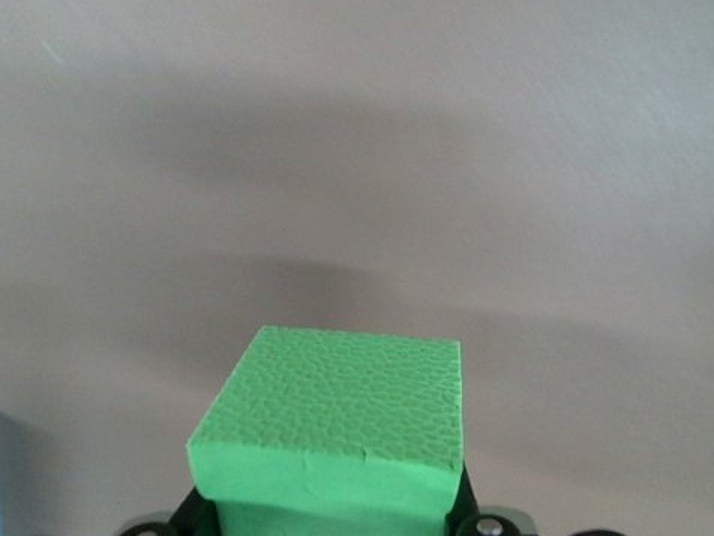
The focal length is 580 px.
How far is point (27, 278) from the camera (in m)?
0.284
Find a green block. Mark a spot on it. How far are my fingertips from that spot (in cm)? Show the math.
Where the fingertips would meet: at (337, 475), depth ≈ 16.4 cm
Green block: at (327, 448), depth ≈ 11.9 cm
Forward = object depth - fingertip depth = 11.9 - 16.4 = -4.5 cm
Right of the fingertips ≈ 0.1 cm
Down from the fingertips ≈ -2.2 cm
Total distance = √(forward² + right² + down²) = √((-4.5)² + 0.1² + (-2.2)²) = 5.0 cm
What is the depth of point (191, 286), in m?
0.274
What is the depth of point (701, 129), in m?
0.229
